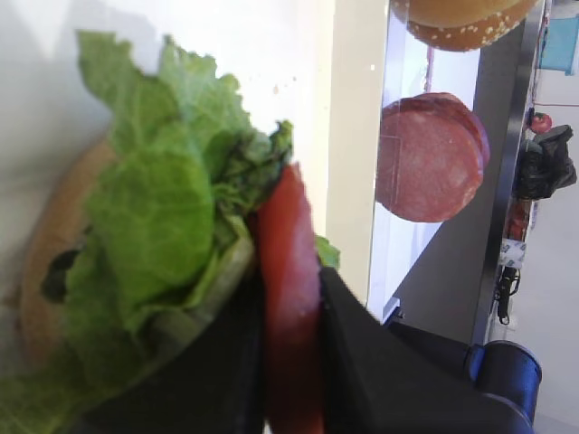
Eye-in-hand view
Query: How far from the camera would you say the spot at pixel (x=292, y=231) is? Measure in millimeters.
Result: 96
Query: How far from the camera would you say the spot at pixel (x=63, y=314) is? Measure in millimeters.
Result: 88
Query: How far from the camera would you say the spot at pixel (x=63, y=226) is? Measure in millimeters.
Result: 96
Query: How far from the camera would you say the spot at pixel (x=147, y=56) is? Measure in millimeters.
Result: 121
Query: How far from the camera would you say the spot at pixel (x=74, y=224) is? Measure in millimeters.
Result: 95
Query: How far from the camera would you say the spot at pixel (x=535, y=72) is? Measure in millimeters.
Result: 1260
